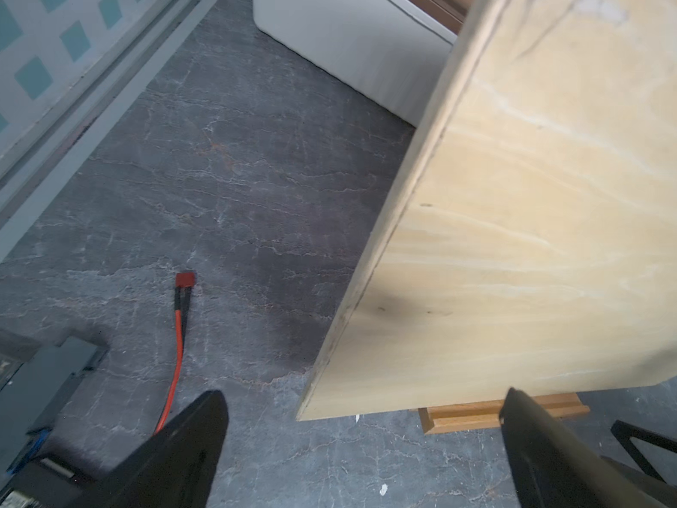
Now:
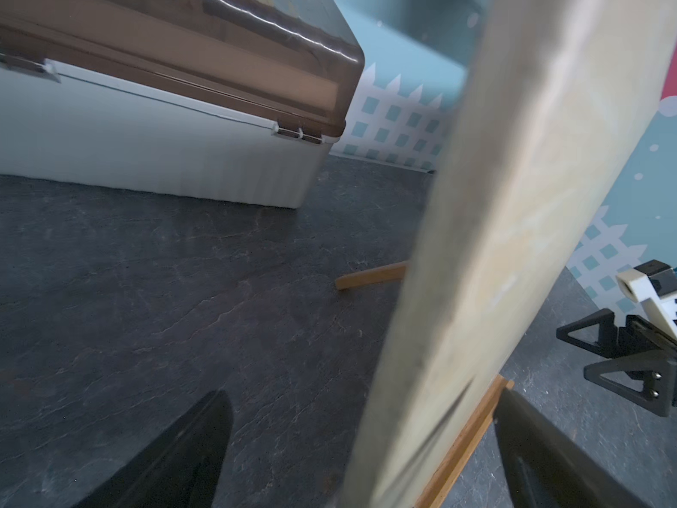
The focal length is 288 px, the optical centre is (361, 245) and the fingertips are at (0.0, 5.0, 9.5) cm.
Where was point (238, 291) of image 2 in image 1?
[366, 180]
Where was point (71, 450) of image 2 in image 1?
[236, 210]
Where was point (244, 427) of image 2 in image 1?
[329, 270]
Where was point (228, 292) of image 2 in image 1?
[358, 176]
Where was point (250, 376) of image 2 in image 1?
[348, 242]
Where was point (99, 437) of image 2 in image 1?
[251, 213]
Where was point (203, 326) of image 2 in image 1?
[332, 188]
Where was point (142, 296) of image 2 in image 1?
[305, 146]
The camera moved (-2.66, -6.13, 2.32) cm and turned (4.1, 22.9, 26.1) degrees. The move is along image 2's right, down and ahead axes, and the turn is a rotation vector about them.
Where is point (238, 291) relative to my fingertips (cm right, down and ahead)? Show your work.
Same point in image 1: (366, 180)
Lens distortion: small, but non-square pixels can throw off triangulation
Depth ≈ 30.8 cm
Right of the camera ≈ -13.1 cm
Down from the camera ≈ 4.6 cm
From the fingertips = (right, down, depth) - fingertips = (-13.1, 4.6, 30.8) - (0.0, 5.0, 9.5) = (-13.1, -0.4, 21.3) cm
Between the fingers? no
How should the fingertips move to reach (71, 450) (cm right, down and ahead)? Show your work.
Same point in image 1: (236, 210)
Lens distortion: small, but non-square pixels can throw off triangulation
Depth ≈ 19.1 cm
Right of the camera ≈ -19.3 cm
Down from the camera ≈ 12.7 cm
From the fingertips = (right, down, depth) - fingertips = (-19.3, 12.7, 19.1) - (0.0, 5.0, 9.5) = (-19.3, 7.7, 9.6) cm
Between the fingers? no
